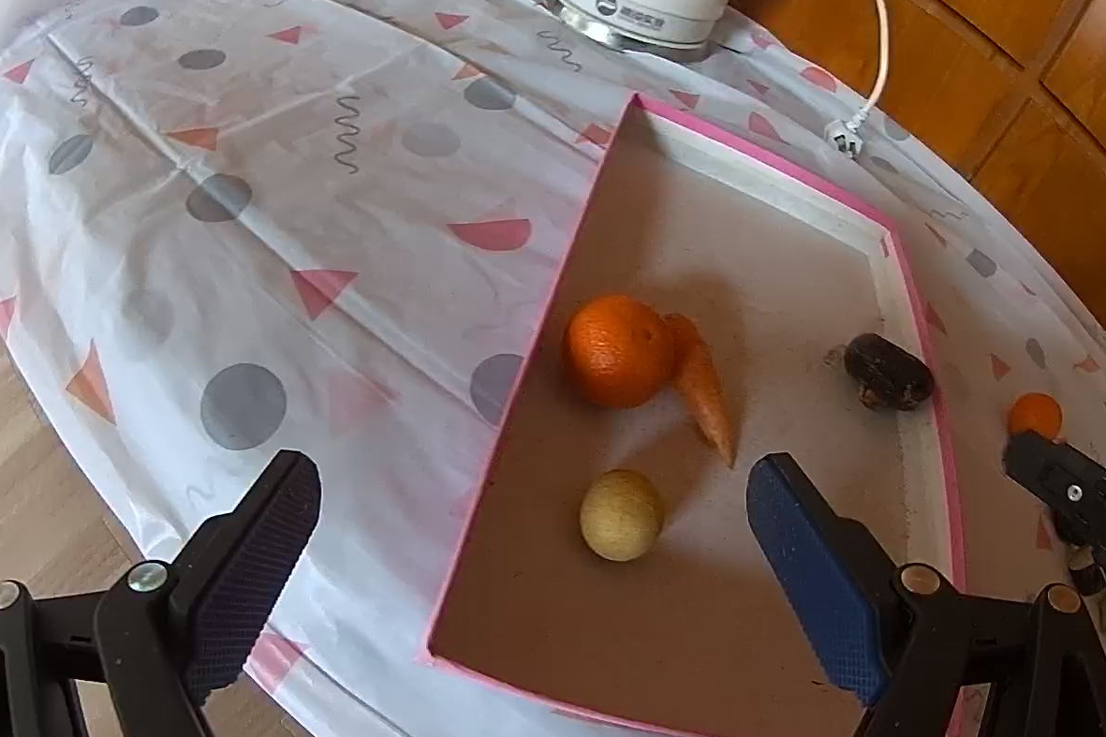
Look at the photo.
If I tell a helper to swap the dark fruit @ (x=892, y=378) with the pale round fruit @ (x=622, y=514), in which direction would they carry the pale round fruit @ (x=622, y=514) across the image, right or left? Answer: right
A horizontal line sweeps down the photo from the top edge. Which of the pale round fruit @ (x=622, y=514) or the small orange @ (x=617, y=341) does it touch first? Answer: the small orange
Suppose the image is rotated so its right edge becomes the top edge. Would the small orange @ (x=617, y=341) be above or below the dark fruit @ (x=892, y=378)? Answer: below
